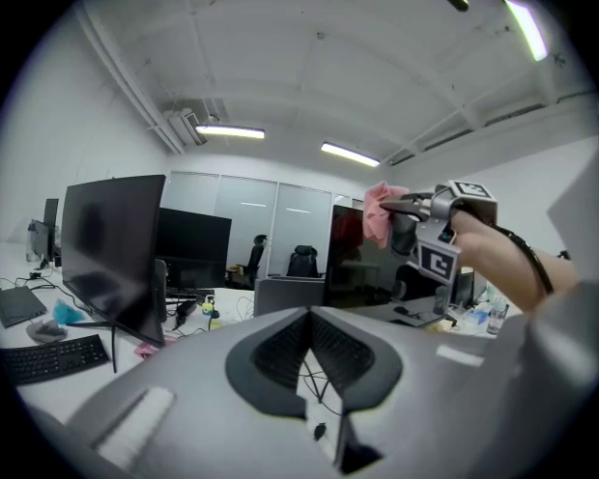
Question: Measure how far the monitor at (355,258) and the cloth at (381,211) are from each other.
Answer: About 0.13 m

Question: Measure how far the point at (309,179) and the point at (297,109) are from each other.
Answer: About 1.42 m

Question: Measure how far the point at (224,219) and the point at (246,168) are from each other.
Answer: About 2.49 m

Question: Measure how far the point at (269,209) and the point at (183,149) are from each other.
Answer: About 2.32 m

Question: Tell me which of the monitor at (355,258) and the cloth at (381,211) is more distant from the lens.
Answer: The monitor

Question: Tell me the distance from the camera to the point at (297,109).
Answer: About 2.21 m

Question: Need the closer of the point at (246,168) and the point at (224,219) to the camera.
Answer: The point at (224,219)

